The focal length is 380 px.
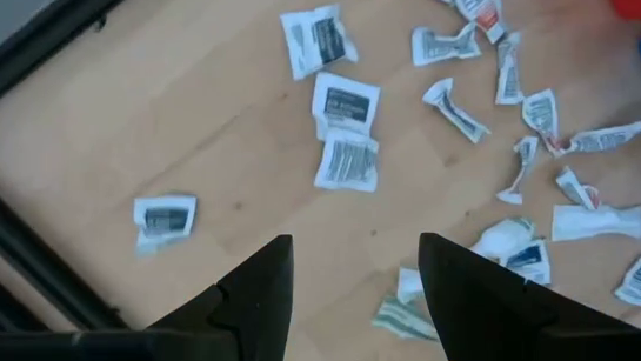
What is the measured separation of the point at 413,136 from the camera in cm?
31.8

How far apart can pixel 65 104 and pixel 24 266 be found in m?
0.136

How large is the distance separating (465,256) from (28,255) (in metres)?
0.349

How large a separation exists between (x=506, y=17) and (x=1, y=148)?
41.2 centimetres

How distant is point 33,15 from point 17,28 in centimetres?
1.5

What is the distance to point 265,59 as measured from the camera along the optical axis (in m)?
0.295

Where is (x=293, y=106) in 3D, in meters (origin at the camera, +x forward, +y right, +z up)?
(0.305, -0.022, 0.059)

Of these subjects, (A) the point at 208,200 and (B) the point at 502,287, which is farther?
(A) the point at 208,200

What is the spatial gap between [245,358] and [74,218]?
31.7 cm

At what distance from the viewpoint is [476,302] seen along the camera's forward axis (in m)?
0.074

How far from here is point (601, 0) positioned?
0.302 m

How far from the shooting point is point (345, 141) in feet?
1.016

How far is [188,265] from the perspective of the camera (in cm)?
33.2

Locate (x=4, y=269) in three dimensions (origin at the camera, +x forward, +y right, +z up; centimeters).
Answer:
(31.1, -26.3, -7.4)

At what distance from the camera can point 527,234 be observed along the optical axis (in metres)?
0.344

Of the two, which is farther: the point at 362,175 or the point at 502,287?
the point at 362,175

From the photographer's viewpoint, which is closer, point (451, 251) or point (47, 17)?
point (451, 251)

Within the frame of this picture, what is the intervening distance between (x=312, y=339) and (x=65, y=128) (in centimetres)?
27.8

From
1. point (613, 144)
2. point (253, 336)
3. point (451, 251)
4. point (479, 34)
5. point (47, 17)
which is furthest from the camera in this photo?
point (613, 144)

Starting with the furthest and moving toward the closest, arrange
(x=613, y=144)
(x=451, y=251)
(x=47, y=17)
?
(x=613, y=144)
(x=47, y=17)
(x=451, y=251)

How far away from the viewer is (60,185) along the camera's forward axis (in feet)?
1.007

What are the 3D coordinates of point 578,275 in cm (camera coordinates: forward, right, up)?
(36.1, 24.6, -9.1)

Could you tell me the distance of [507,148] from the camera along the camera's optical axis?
326 mm
